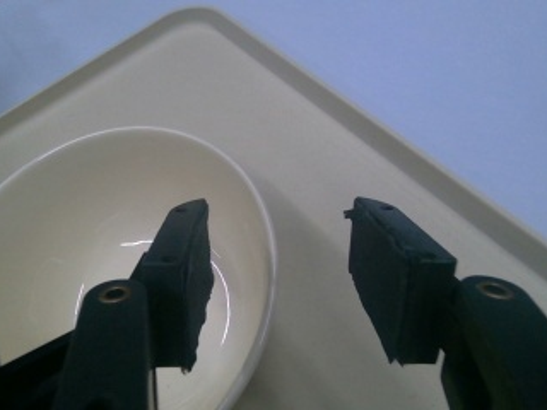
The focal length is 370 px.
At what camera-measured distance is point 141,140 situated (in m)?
0.137

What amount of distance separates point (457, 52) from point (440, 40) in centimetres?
1.4

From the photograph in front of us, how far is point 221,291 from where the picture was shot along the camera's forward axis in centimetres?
17.4

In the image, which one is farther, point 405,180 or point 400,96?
point 400,96

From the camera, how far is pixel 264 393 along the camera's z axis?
151 millimetres

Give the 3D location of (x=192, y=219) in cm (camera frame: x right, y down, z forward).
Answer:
(-1.9, 0.3, 8.7)

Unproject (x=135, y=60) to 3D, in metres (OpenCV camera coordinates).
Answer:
(-0.102, -0.107, 0.266)

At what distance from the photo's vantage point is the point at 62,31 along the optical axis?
11.77 inches

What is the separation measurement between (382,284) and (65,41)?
0.321 meters

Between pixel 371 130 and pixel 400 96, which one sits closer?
pixel 371 130

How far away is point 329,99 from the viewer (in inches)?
8.38

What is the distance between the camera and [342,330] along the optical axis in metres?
0.159

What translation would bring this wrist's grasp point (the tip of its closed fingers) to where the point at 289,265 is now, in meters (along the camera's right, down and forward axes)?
(0.007, 0.022, 0.063)

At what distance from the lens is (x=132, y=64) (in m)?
0.265

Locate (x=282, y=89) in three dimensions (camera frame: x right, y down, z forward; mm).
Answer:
(5, -72, 232)

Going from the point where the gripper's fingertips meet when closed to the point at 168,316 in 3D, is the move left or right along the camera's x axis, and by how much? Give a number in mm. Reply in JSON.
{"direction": "left", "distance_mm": 21}

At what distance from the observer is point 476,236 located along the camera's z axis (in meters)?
0.172

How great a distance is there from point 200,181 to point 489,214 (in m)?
0.125

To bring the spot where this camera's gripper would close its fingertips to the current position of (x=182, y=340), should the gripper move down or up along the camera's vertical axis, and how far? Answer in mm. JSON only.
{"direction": "down", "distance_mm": 19}

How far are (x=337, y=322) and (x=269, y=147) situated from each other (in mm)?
101

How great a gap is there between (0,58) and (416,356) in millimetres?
363

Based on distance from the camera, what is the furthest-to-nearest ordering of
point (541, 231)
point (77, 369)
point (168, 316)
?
point (541, 231), point (168, 316), point (77, 369)

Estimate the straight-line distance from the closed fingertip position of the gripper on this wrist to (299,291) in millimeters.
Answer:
66

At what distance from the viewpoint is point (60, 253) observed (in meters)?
0.159

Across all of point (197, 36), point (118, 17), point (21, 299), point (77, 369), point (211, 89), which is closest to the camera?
point (77, 369)

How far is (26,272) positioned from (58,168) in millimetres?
48

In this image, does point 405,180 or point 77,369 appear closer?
point 77,369
